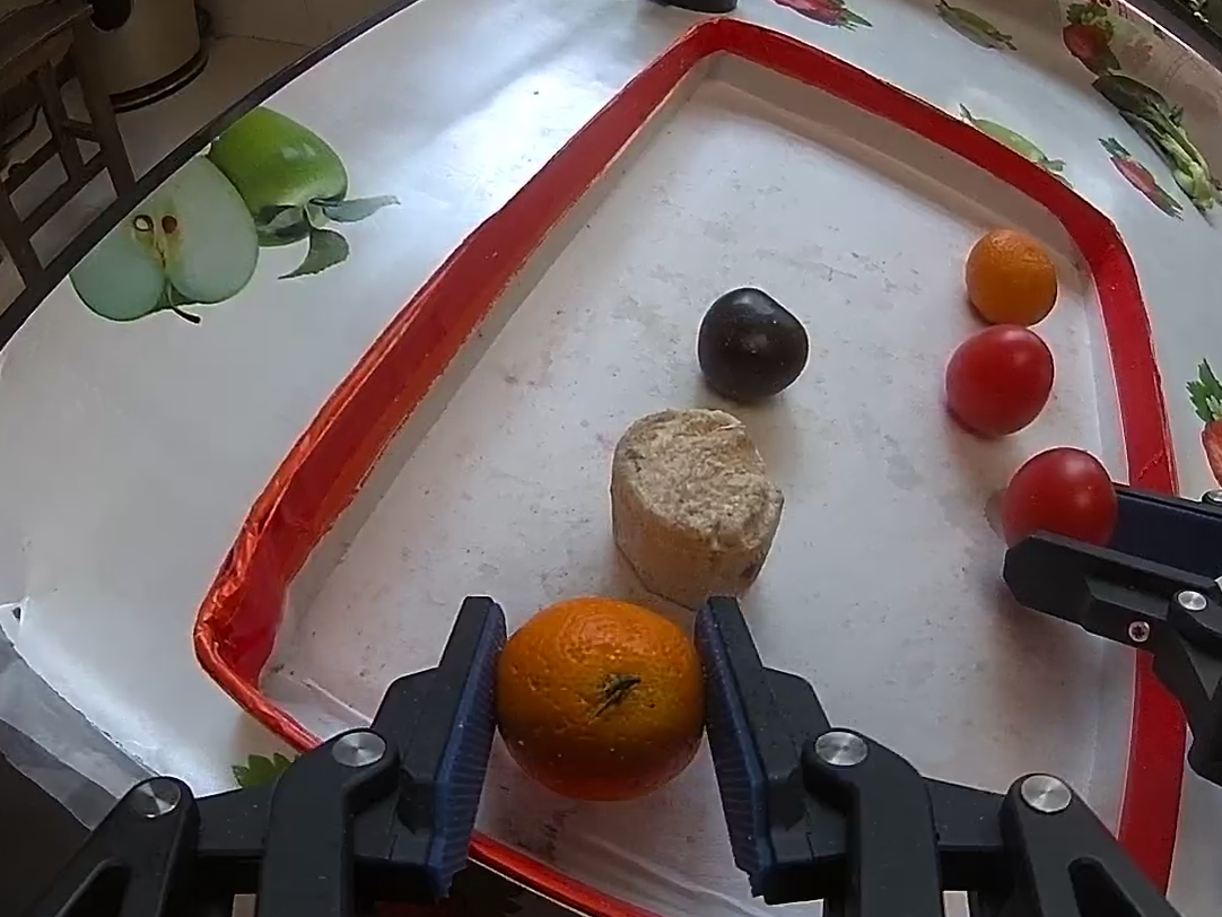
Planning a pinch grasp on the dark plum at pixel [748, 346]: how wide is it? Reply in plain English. The breadth of the dark plum at pixel [748, 346] is about 0.027 m.
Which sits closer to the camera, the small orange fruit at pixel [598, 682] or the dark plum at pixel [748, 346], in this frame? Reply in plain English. Depth-wise, of the small orange fruit at pixel [598, 682] and the dark plum at pixel [748, 346], the nearer is the small orange fruit.
